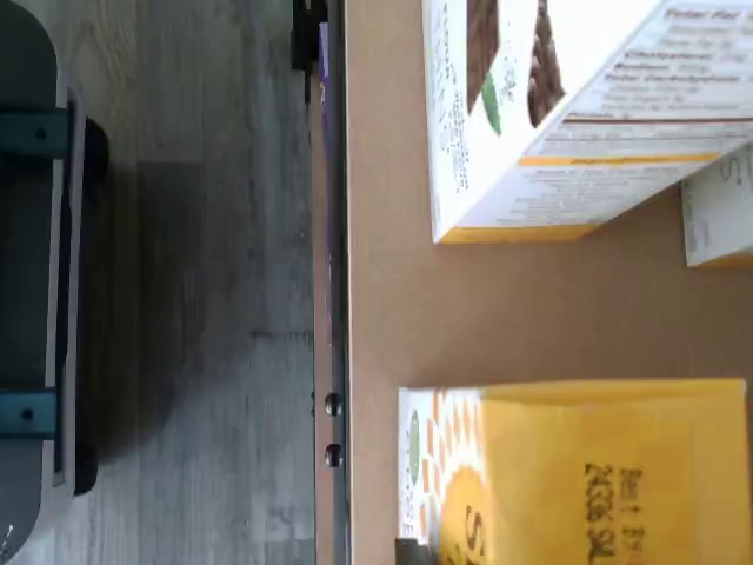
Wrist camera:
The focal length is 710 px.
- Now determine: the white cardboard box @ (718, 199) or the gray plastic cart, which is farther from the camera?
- The gray plastic cart.
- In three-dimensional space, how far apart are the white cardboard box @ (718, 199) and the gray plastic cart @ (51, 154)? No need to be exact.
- roughly 0.55 metres
